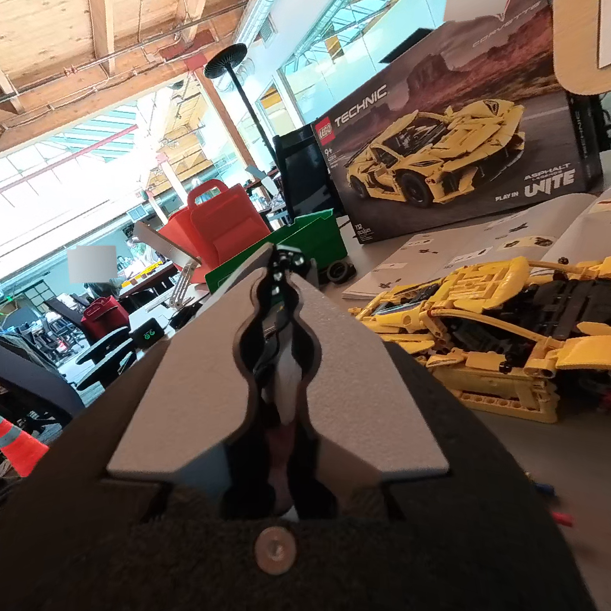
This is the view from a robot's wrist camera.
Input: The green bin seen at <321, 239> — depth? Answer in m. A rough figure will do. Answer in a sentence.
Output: Along the camera's viewing axis, the green bin seen at <321, 239> is 0.71 meters out.
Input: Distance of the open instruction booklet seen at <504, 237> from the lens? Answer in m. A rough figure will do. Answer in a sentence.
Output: From the viewpoint of this photo, the open instruction booklet seen at <504, 237> is 0.43 meters away.
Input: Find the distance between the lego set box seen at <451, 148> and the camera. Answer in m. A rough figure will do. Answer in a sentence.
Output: The lego set box seen at <451, 148> appears at a camera distance of 0.53 meters.
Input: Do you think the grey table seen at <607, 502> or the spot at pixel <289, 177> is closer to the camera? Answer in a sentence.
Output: Comparing the grey table seen at <607, 502> with the spot at pixel <289, 177>, the nearer to the camera is the grey table seen at <607, 502>.
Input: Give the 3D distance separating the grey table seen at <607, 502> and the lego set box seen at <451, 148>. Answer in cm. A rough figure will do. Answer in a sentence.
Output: The estimated distance from the lego set box seen at <451, 148> to the grey table seen at <607, 502> is 49 centimeters.
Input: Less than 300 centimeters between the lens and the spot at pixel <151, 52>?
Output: No.
